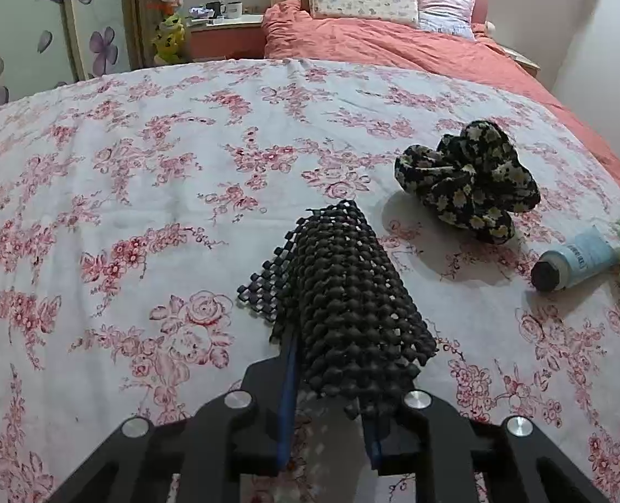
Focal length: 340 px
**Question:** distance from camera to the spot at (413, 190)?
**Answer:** The camera is 0.180 m from the spot at (413, 190).

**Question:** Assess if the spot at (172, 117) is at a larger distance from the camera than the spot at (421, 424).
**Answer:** yes

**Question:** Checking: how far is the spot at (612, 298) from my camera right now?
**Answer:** The spot at (612, 298) sits about 0.157 m away.

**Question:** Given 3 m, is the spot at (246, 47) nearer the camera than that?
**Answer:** yes

